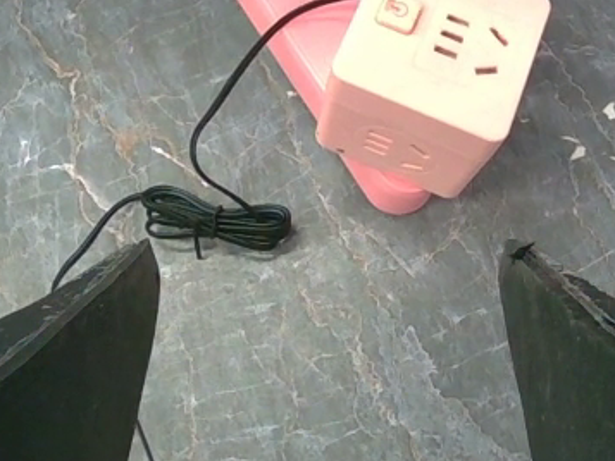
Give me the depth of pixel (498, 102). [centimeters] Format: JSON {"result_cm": 22.8}
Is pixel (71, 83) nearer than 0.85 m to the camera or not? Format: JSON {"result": true}
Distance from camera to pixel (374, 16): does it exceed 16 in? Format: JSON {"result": false}
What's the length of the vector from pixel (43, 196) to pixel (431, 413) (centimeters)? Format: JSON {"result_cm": 19.0}
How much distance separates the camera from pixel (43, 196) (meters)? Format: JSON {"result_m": 0.333}
